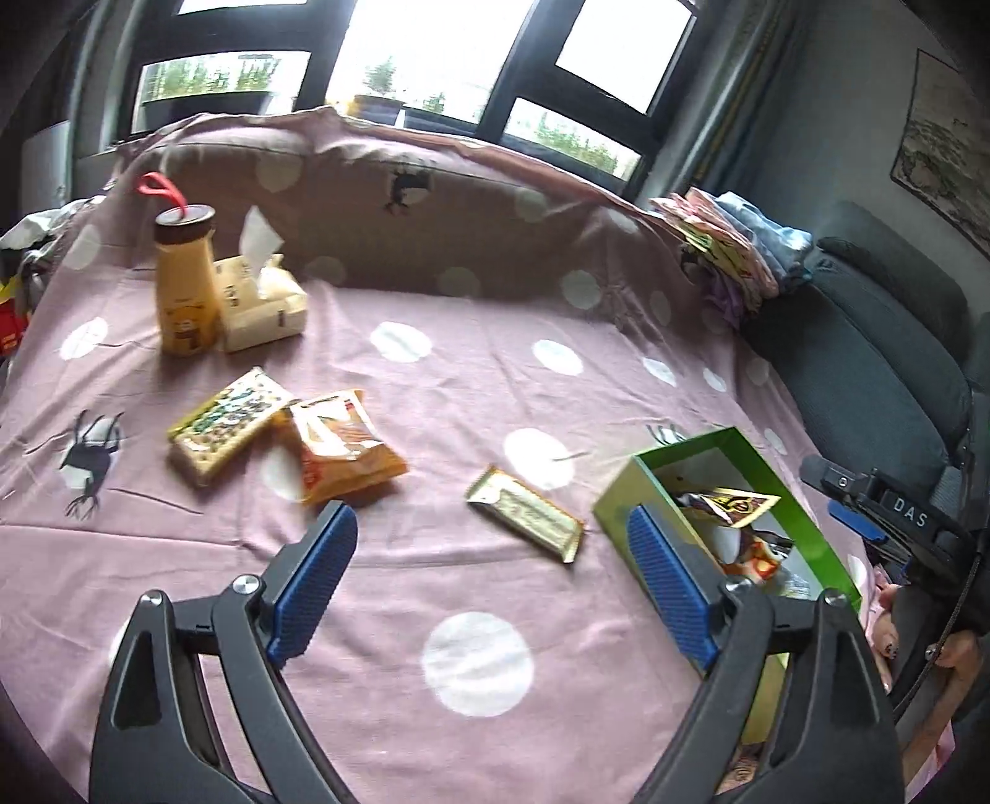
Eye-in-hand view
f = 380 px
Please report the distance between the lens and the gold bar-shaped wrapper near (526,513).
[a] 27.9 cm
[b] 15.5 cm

[a] 27.9 cm

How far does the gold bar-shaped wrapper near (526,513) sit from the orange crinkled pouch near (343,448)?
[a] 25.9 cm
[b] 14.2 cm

[b] 14.2 cm

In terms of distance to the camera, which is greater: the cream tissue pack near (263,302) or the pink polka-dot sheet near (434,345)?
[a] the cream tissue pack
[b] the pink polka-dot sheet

[b] the pink polka-dot sheet

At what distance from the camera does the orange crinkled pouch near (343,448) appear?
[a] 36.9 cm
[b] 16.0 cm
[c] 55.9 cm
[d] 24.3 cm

[d] 24.3 cm

